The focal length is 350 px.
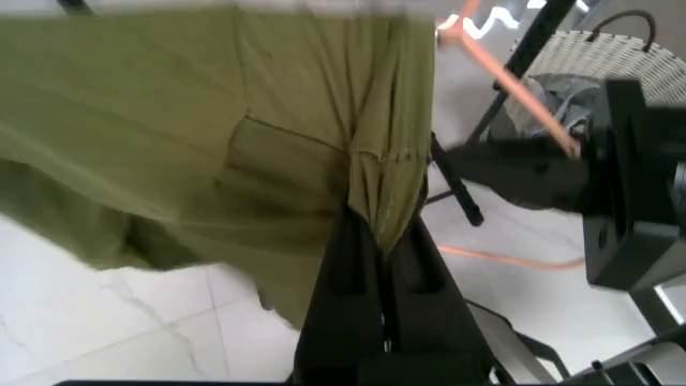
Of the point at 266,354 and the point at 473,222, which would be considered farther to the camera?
the point at 473,222

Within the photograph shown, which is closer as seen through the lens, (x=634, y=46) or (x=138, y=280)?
(x=634, y=46)

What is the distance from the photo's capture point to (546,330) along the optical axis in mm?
1059

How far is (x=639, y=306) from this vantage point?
1.082 meters

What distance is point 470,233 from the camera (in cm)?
116.9

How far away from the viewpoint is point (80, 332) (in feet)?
3.319

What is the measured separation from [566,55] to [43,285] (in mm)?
1688

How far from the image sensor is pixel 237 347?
39.73 inches

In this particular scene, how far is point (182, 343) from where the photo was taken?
1008 millimetres

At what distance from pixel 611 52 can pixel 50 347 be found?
1769 mm

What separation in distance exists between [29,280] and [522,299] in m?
1.530

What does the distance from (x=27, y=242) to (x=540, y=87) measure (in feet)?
5.123

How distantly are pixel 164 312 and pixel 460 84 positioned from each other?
4.448ft

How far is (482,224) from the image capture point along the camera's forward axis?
1184mm

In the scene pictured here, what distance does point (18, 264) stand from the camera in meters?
1.083

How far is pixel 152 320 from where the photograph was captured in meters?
1.031

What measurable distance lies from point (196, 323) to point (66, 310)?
0.393m

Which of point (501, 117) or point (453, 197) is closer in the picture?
point (501, 117)

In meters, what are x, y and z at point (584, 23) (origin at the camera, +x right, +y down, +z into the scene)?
(1.064, -0.749, 1.516)

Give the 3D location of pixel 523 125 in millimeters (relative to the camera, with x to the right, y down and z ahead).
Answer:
(461, -173, 882)

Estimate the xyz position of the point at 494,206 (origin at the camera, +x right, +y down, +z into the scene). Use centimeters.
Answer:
(53.1, 4.3, 120.8)
